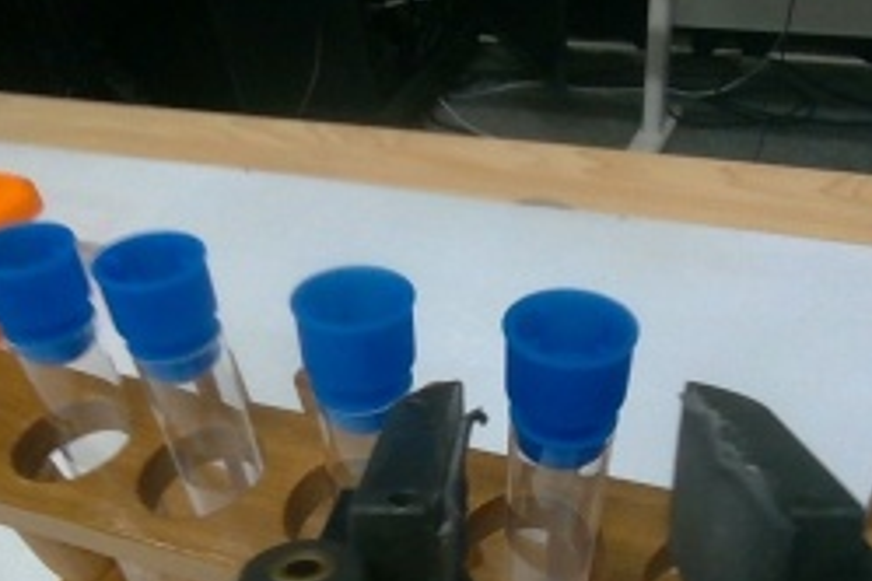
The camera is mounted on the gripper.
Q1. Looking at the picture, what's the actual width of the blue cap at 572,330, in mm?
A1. 15 mm

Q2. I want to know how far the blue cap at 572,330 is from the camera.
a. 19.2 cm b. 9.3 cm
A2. b.

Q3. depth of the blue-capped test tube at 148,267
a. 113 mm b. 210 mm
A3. a.

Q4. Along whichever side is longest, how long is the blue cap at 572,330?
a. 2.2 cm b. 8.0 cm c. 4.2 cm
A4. a.

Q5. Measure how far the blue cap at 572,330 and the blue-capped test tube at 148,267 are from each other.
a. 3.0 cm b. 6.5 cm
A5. b.

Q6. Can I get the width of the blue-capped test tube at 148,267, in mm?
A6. 13 mm

